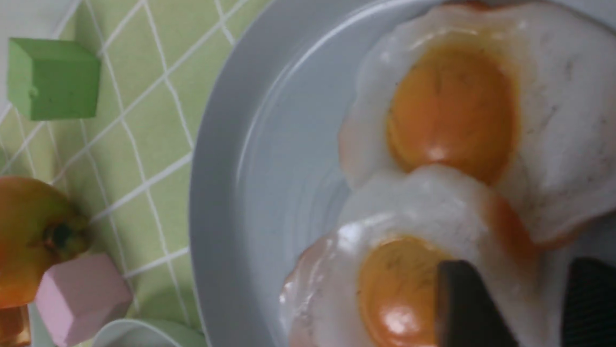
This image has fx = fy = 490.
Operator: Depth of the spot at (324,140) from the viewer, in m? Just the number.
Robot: 0.169
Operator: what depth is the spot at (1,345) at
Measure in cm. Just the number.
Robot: 36.8
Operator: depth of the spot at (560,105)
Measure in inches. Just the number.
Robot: 4.4
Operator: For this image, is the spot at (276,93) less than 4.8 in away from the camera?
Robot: Nope.
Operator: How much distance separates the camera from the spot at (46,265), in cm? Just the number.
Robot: 28.7
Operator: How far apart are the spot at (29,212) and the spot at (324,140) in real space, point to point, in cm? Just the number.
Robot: 20.2
